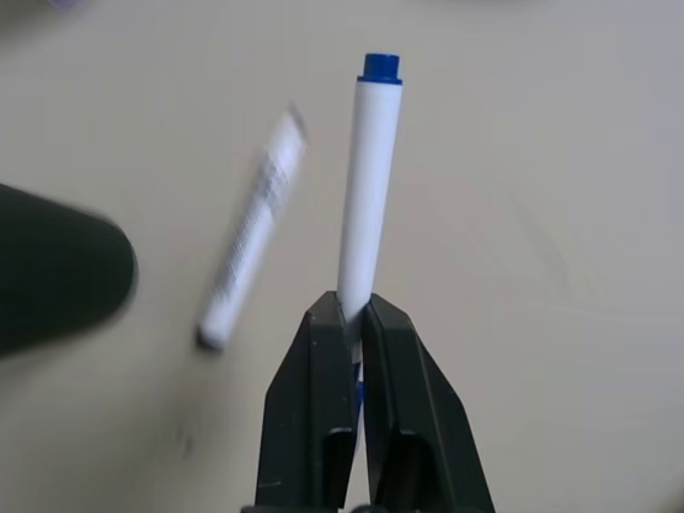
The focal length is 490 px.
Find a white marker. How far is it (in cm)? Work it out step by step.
Location: (281, 160)
Opposite edges: (211, 348), (299, 116)
Size in pixels = sqrt((299 - 211)^2 + (348 - 116)^2) = 248 px
Actual size ≈ 12.1 cm
Distance = focal length * actual size / size in pixels = 490 * 12.1 / 248 = 23.9 cm
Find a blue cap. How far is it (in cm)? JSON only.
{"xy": [379, 64], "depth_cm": 10.0}
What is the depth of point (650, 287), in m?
0.21
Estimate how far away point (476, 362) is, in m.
0.23
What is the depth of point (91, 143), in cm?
24.3
